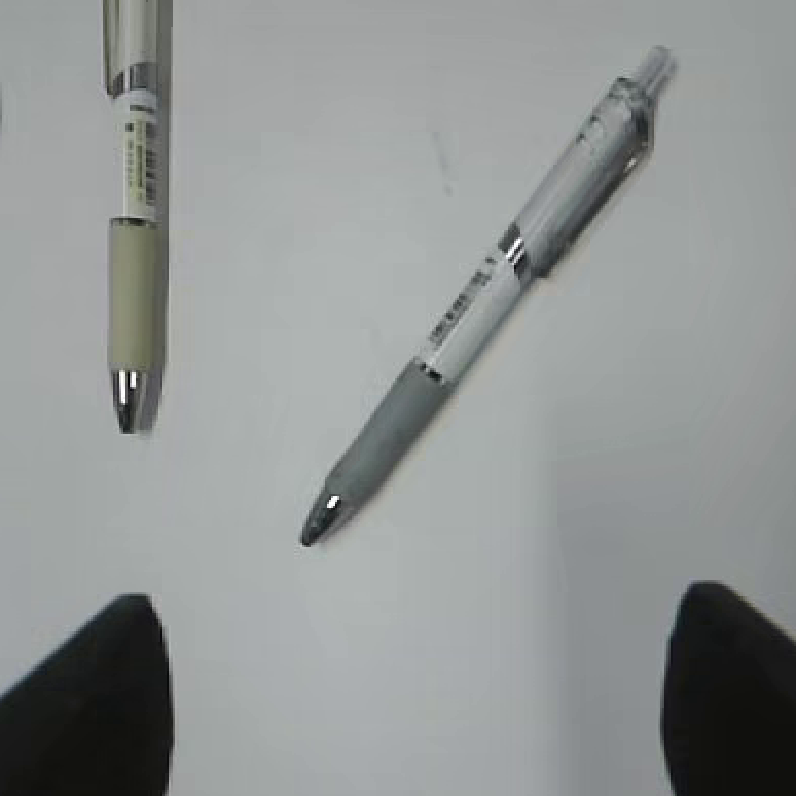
Say whether the arm needs to shift left or right to align with the pen at (616, 138). right
Given the gripper's current pointing direction, how far ahead of the fingertips is the pen at (616, 138)? approx. 142 millimetres
